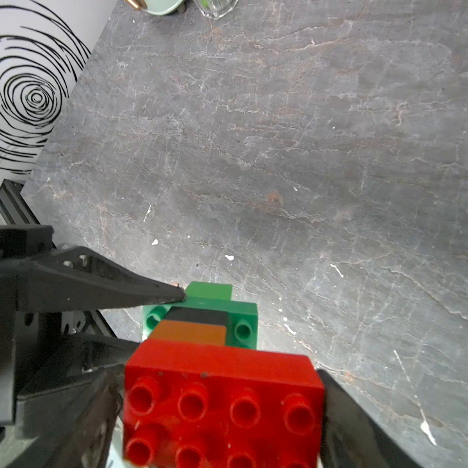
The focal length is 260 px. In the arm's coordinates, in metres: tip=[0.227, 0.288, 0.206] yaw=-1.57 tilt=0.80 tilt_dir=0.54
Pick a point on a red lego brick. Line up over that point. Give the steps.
Red lego brick: at (224, 406)
Spot straight below the gripper: (214, 382)
Offset right in the image ≈ 0.008 m
Offset up in the image ≈ -0.004 m
Image right, in the arm's axes = (cos(yaw), sin(yaw)) = (cos(-1.57), sin(-1.57)) = (0.001, -1.000)
Image up, in the arm's axes = (-sin(yaw), cos(yaw)) = (1.000, 0.001)
Move = offset right * image right + offset up * image up = 0.008 * (0.001, -1.000) + (-0.004) * (1.000, 0.001) = (-0.004, -0.008) m
Target = tip + move = (0.227, 0.288) + (-0.004, -0.008) = (0.223, 0.280) m
Distance to move = sqrt((-0.004)^2 + (-0.008)^2) = 0.009 m
Lined up to begin with (within 0.02 m)? 0.009 < 0.02, so yes
